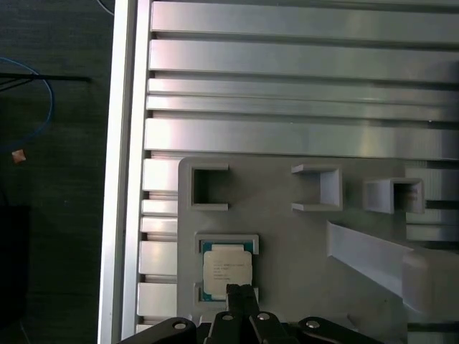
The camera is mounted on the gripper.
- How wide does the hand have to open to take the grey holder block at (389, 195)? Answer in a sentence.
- To fit around the grey holder block at (389, 195), the fingers should spread 28 millimetres.
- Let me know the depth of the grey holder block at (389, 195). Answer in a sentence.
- Seen from the camera, the grey holder block at (389, 195) lies at a depth of 230 millimetres.
